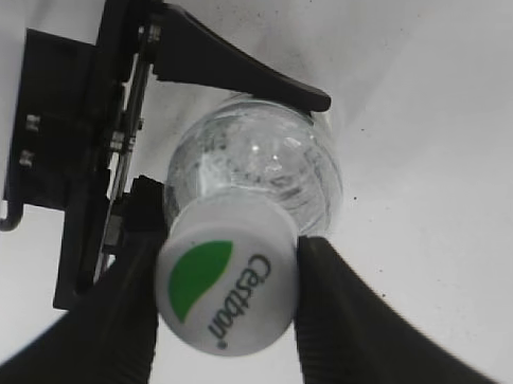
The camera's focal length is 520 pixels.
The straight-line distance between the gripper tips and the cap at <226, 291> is 1.7 cm.
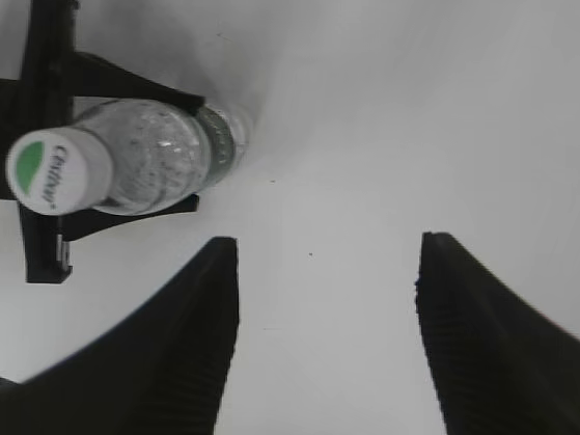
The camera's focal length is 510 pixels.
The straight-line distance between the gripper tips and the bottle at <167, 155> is 16.0 cm.
